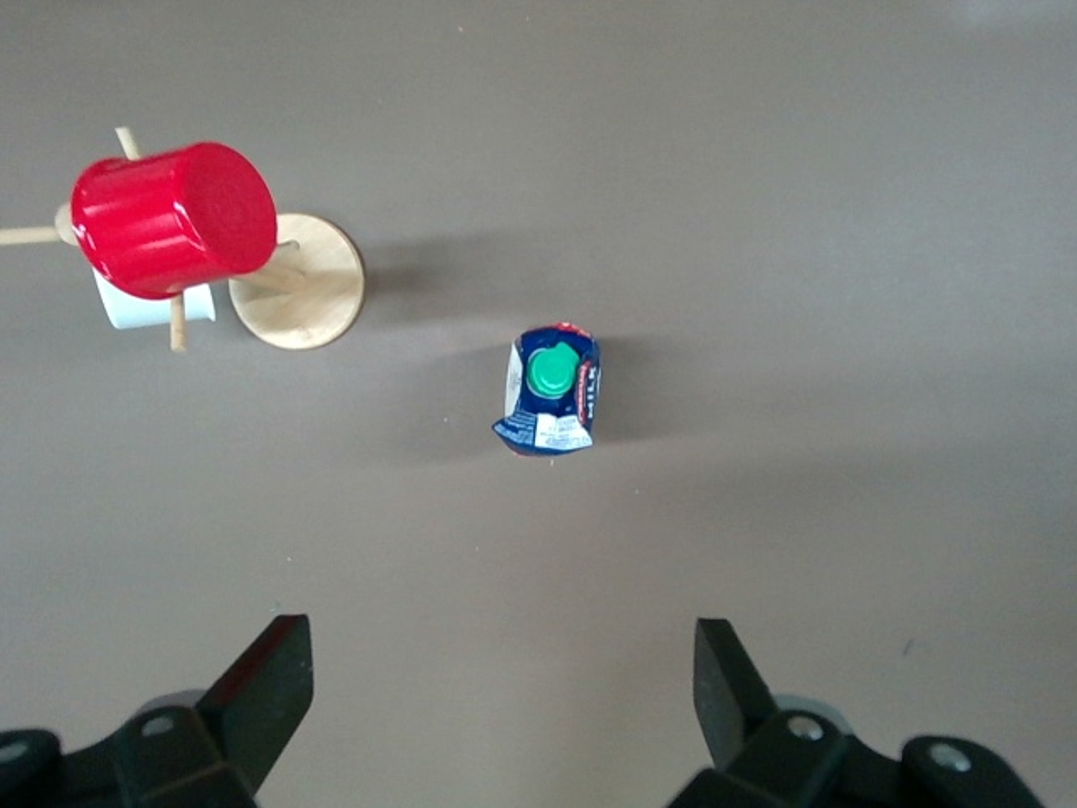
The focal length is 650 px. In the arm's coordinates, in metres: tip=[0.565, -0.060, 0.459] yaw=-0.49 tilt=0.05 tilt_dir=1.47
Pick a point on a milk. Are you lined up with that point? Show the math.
Milk: pixel (551, 393)
Where the gripper would land: (543, 455)
Offset right in the picture ≈ 0.011 m
Offset up in the picture ≈ 0.062 m
Picture right, in the arm's axes = (cos(yaw), sin(yaw)) = (cos(-0.49), sin(-0.49)) = (0.882, -0.471)
Picture up, in the arm's axes = (-sin(yaw), cos(yaw)) = (0.471, 0.882)
Move = offset right × picture right + offset up × picture up = 0.011 × (0.882, -0.471) + 0.062 × (0.471, 0.882) = (0.039, 0.050) m
Goal = tip + move = (0.565, -0.060) + (0.039, 0.050) = (0.604, -0.010) m
Length of the move = √(0.039² + 0.050²) = 0.063 m
Lined up (within 0.02 m)? 0.063 ≥ 0.02, so no
